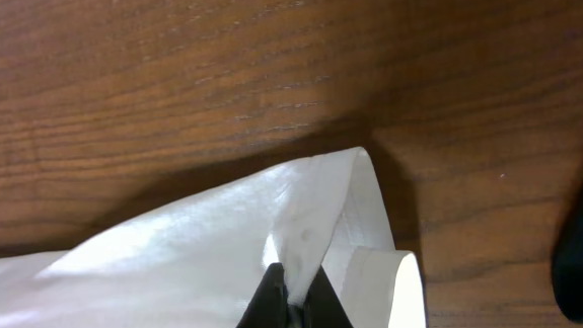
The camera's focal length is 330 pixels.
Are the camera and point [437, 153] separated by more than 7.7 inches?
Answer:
No
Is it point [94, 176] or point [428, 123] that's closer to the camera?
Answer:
Between point [94, 176] and point [428, 123], the one closer to the camera is point [428, 123].
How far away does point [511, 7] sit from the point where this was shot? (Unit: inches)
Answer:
In camera coordinates, point [511, 7] has a depth of 4.7 inches.
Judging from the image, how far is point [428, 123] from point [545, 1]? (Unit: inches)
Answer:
Point [428, 123] and point [545, 1] sit about 2.3 inches from each other.
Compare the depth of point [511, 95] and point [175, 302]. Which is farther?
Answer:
From the camera's viewpoint, the farther of point [511, 95] and point [175, 302] is point [175, 302].
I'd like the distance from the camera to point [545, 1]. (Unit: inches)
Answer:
The z-distance from the camera to point [545, 1] is 4.6 inches.
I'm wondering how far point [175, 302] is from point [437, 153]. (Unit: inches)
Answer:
Measured point to point, point [437, 153] and point [175, 302] are 6.3 inches apart.
